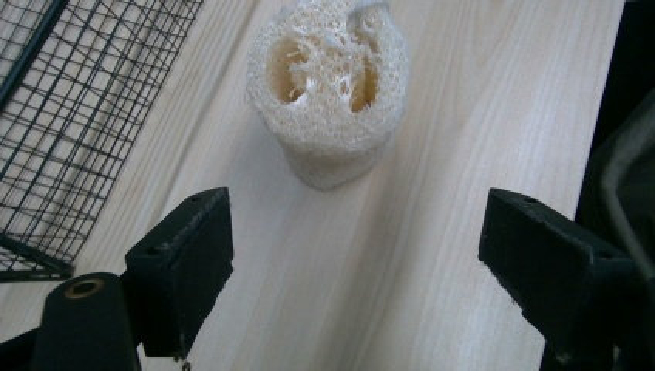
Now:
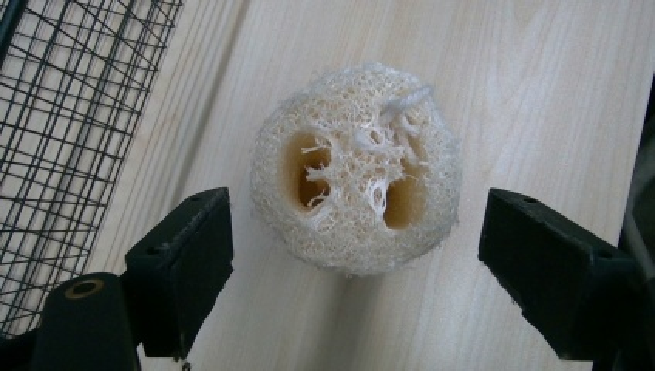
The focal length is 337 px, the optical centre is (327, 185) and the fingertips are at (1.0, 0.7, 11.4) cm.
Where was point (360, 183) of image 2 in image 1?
[329, 74]
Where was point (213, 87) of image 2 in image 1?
[231, 50]
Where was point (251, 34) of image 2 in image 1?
[264, 11]
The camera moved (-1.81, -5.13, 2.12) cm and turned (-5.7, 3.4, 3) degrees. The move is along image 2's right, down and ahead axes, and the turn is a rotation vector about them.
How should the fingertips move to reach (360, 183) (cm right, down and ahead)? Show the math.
Same point in image 1: (329, 74)
Lens distortion: small
With the camera's turn undone = (329, 74) rotated by (5.7, -3.4, -3) degrees = (302, 36)
Disparity in y = 36 - 183 = -147 px
Pixels from centre = 36 - 185 = -149 px
Depth = (focal length * move down - pixels from centre * move ahead) / disparity = (337 * (-5.13) - (-149) * 2.12) / (-147) = (-1728.81 - (-315.88)) / (-147) = -1412.93 / (-147) = 9.6 cm
Right of the camera = (x - centre x) * depth / focal length = (360 - 327) * 9.6 / 337 = 0.9 cm
Down from the camera = (y - centre y) * depth / focal length = (183 - 185) * 9.6 / 337 = -0.1 cm
Offset = (right, down, depth) - fingertips = (0.9, -0.1, 9.6) - (1.0, 0.7, 11.4) = (-0.1, -0.8, -1.8) cm
Would the fingertips close on that exact spot? maybe
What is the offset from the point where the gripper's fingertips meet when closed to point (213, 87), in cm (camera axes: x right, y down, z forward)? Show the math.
Same point in image 1: (231, 50)
Lens distortion: small
With the camera's turn undone = (231, 50) rotated by (5.7, -3.4, -3) degrees = (196, 12)
Disparity in y = 12 - 87 = -75 px
Pixels from centre = 12 - 185 = -173 px
Depth = (focal length * move down - pixels from centre * move ahead) / disparity = (337 * (-5.13) - (-173) * 2.12) / (-75) = (-1728.81 - (-366.76)) / (-75) = -1362.05 / (-75) = 18.2 cm
Right of the camera = (x - centre x) * depth / focal length = (213 - 327) * 18.2 / 337 = -6.2 cm
Down from the camera = (y - centre y) * depth / focal length = (87 - 185) * 18.2 / 337 = -5.3 cm
Offset = (right, down, depth) - fingertips = (-6.2, -5.3, 18.2) - (1.0, 0.7, 11.4) = (-7.2, -6.0, 6.8) cm
Would the fingertips close on that exact spot? no
